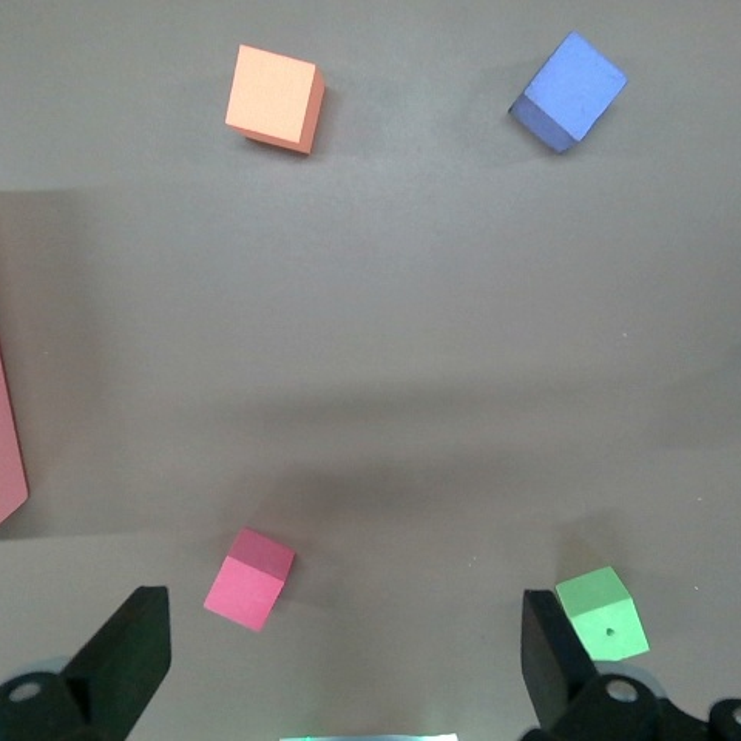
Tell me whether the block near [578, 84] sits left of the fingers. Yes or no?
No.
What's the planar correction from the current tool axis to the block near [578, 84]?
Right by 6.2 inches and up by 10.3 inches.
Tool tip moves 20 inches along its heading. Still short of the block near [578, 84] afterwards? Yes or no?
No.
